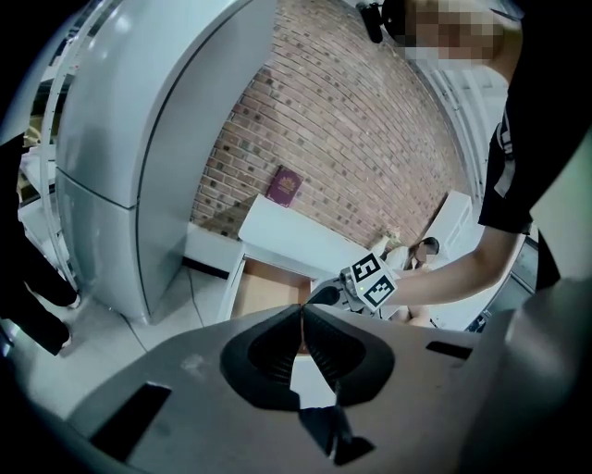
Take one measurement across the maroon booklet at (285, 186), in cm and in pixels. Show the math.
Physical span ≈ 15.6 cm
Endpoints: (273, 180), (295, 192)
Apparent span = sqrt((295 - 273)^2 + (192 - 180)^2) = 25 px
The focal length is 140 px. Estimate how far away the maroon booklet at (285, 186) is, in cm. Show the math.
Distance from the camera = focal length * physical span / apparent span = 140 * 15.6 / 25 = 87.4 cm
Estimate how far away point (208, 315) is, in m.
0.754
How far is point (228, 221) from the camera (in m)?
0.913
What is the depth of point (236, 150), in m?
0.721
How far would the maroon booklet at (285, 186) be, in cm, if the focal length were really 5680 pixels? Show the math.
Distance from the camera = focal length * physical span / apparent span = 5680 * 15.6 / 25 = 3544.3 cm
